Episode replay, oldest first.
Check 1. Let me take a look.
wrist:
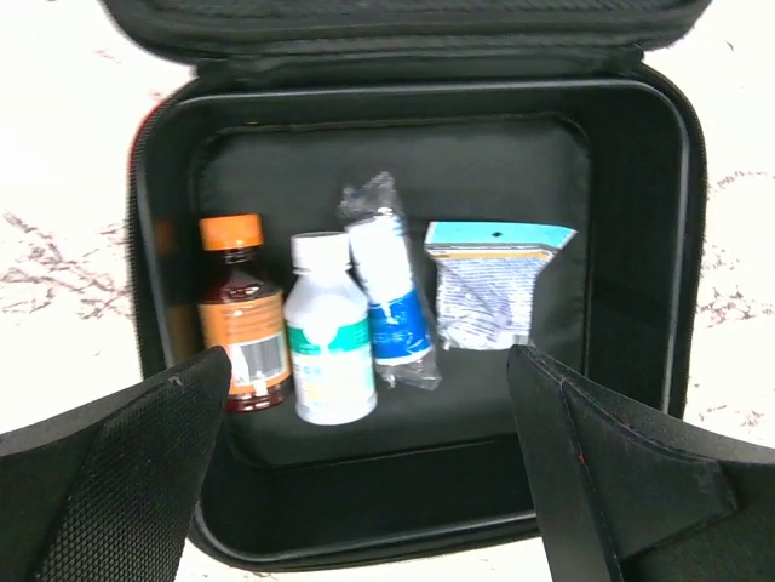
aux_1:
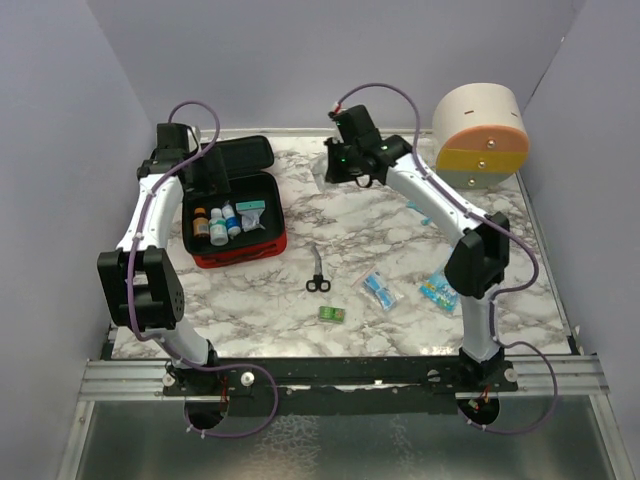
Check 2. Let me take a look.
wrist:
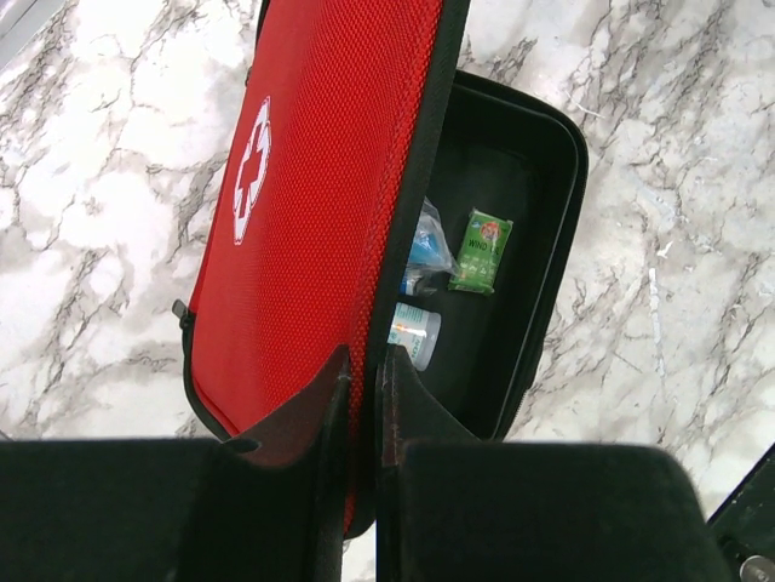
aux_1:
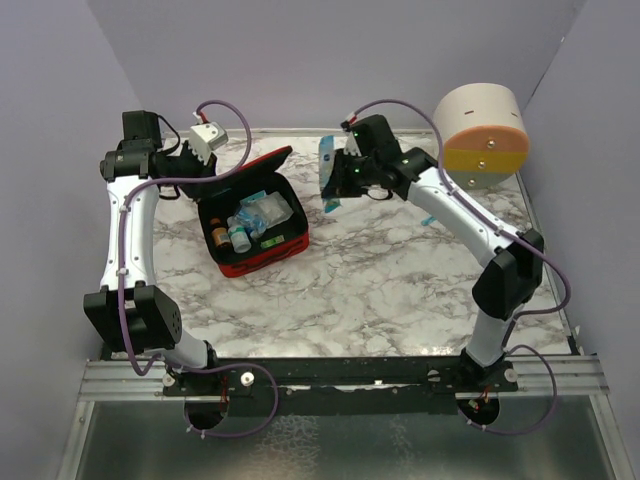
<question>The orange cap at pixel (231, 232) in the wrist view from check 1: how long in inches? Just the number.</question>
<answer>1.1</answer>
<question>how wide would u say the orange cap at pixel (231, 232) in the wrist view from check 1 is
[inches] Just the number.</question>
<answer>0.6</answer>
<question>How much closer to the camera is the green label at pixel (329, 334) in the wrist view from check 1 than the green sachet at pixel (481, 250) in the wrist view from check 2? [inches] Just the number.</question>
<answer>4.9</answer>
